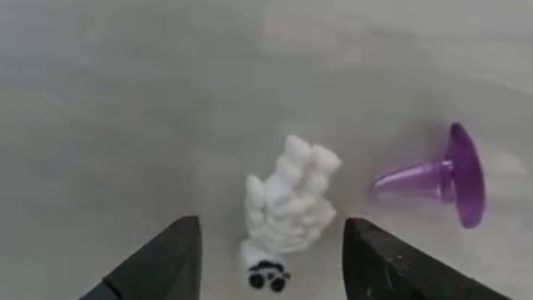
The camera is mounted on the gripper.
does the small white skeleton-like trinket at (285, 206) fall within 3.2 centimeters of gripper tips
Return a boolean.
True
